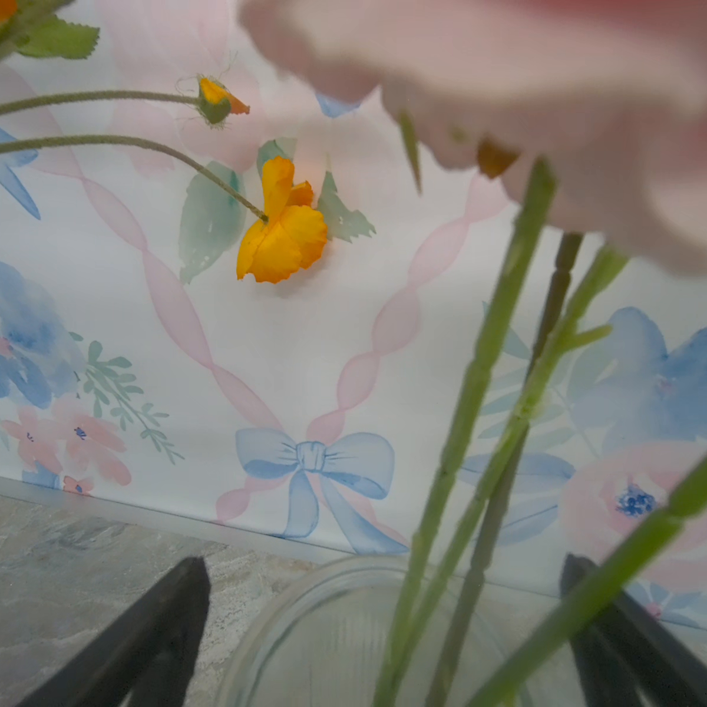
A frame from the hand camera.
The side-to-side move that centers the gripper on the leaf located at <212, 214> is 0.118 m left.
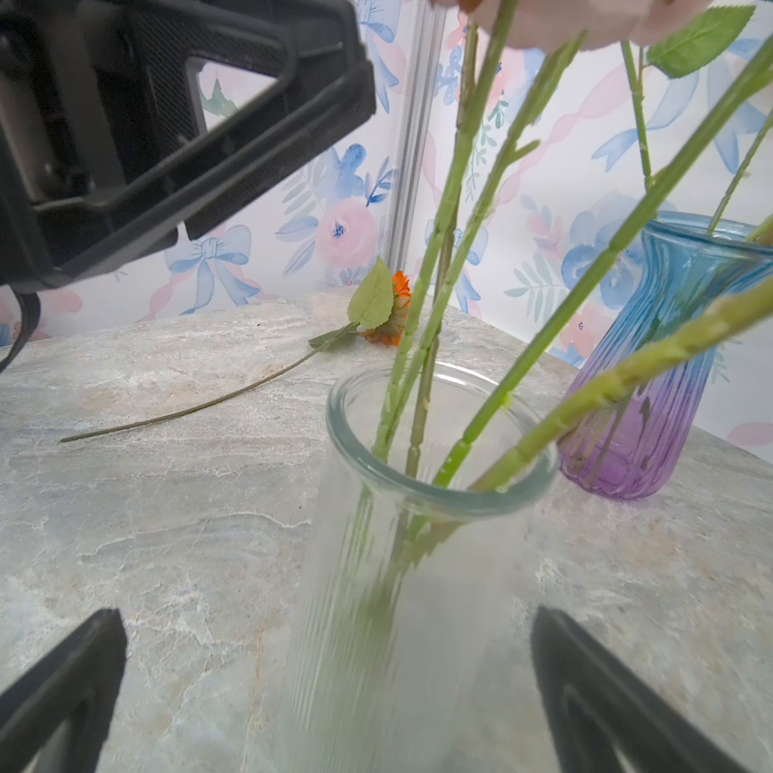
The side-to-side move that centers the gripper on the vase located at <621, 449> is 0.263 m right.
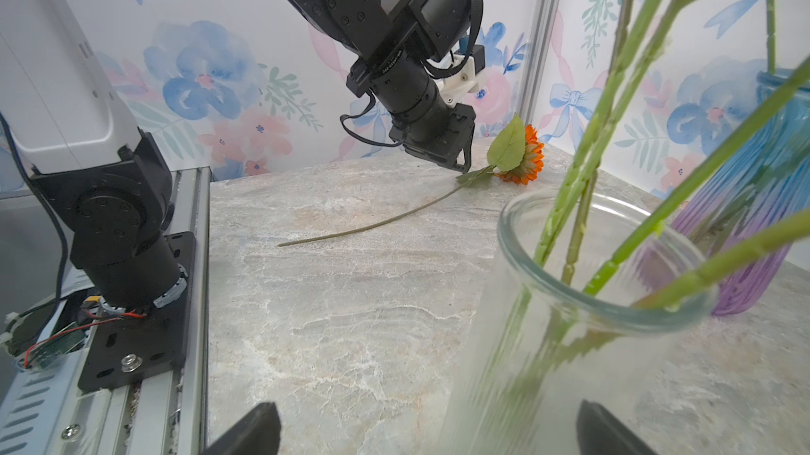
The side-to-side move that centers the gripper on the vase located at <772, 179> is 0.320 m right.
